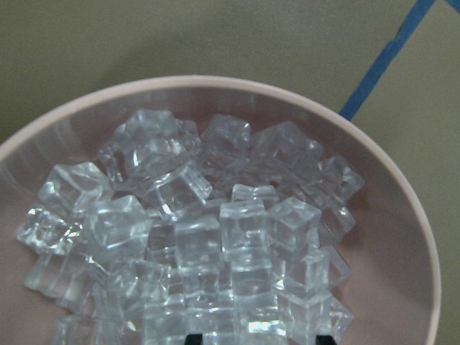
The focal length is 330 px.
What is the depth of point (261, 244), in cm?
16.1
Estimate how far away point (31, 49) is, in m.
0.19
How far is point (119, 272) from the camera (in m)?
0.17
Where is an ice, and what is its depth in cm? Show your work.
Pixel: (72, 187)
Endpoints: (57, 165), (86, 208)
Apparent size = √((86 - 57)² + (208 - 165)²) = 52 px
Actual size ≈ 2.4 cm
Distance = focal length × actual size / apparent size = 330 × 2.4 / 52 = 15.2 cm
